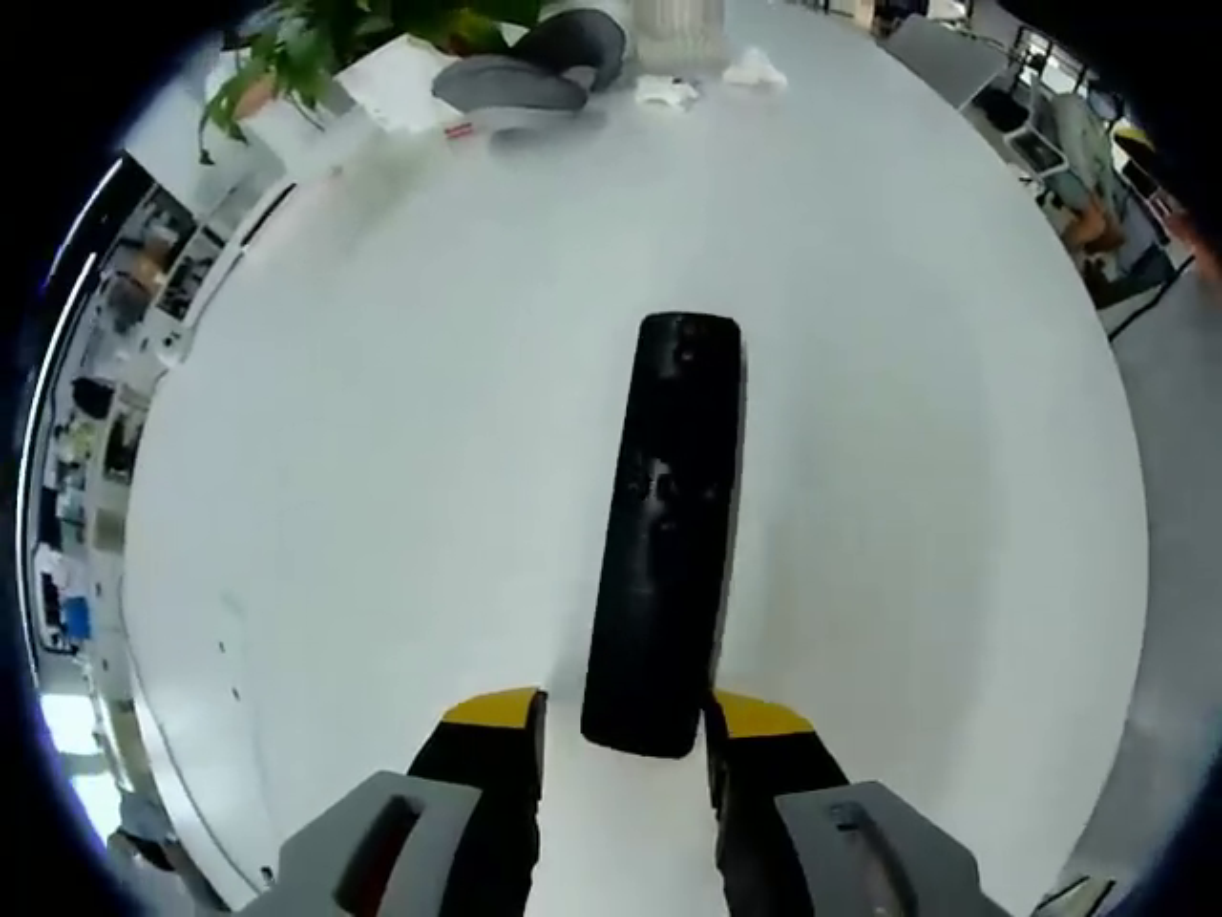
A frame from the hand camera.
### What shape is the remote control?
It is a long, narrow rectangle with rounded corners.

### Tell me the width of the long black remote control at (x=663, y=526) in the real world.
About 4.1 centimetres.

### Quick check: how far is the long black remote control at (x=663, y=526) from the item at (x=382, y=476)?
I get 13.1 centimetres.

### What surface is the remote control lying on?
A smooth white tabletop.

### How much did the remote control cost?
Can't tell from the photo.

